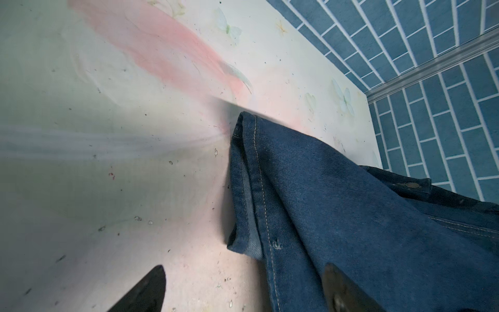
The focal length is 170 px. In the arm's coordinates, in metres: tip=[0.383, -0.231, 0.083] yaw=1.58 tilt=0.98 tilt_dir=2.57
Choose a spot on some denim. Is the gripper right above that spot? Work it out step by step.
Denim: at (321, 210)
Going straight down, the gripper lands at: (192, 248)
Offset right in the picture ≈ 0.112 m
Offset up in the picture ≈ 0.029 m
Picture right, in the arm's axes = (cos(yaw), sin(yaw)) = (cos(1.58), sin(1.58)) = (-0.009, 1.000)
Picture up, in the arm's axes = (-sin(yaw), cos(yaw)) = (-1.000, -0.009)
Move = offset right × picture right + offset up × picture up = 0.112 × (-0.009, 1.000) + 0.029 × (-1.000, -0.009) = (-0.030, 0.112) m
New position = tip + move = (0.383, -0.231) + (-0.030, 0.112) = (0.353, -0.119) m
Length of the move = √((-0.030)² + 0.112²) = 0.116 m
Lined up (within 0.02 m)? 0.116 ≥ 0.02, so no
